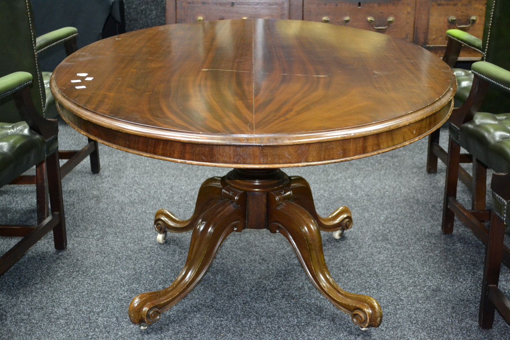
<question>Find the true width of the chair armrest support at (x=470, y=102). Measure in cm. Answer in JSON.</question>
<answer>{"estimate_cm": 5.1}</answer>
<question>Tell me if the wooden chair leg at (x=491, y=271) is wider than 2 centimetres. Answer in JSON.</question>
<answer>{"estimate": true}</answer>
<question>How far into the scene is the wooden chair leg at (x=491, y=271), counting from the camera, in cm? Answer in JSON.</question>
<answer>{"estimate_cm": 237.7}</answer>
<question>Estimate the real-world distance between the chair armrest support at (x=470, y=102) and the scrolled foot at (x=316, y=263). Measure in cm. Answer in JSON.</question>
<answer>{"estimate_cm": 72.4}</answer>
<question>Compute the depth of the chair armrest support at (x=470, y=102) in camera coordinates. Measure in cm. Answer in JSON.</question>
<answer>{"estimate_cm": 258.2}</answer>
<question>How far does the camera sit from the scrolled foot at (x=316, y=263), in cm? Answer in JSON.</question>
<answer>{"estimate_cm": 248.4}</answer>
